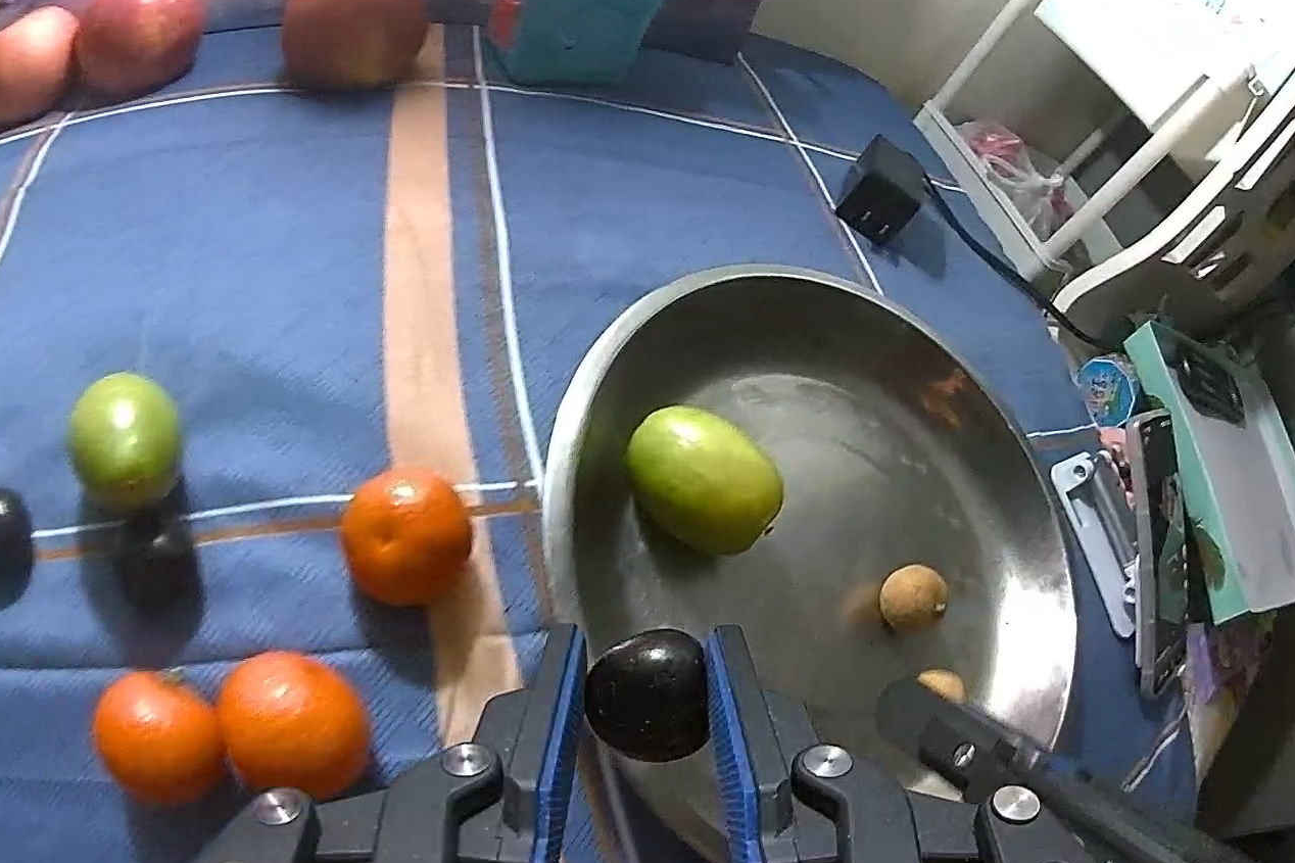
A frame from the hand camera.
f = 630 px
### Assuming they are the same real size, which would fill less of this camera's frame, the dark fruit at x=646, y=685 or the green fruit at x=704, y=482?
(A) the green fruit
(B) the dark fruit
A

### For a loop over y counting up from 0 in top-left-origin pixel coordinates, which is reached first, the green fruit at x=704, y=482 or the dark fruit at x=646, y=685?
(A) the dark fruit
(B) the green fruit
B

